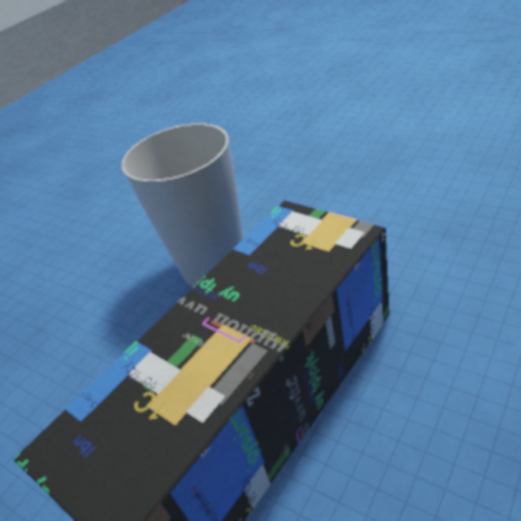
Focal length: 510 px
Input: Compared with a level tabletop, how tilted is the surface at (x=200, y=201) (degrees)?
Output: 85
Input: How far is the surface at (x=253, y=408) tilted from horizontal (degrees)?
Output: 90
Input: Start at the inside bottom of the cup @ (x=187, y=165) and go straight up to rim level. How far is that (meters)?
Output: 0.08
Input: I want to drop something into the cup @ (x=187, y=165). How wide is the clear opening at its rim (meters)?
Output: 0.06
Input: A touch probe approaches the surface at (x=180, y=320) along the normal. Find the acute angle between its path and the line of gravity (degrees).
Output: 0
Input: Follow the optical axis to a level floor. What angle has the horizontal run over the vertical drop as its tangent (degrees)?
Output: 50
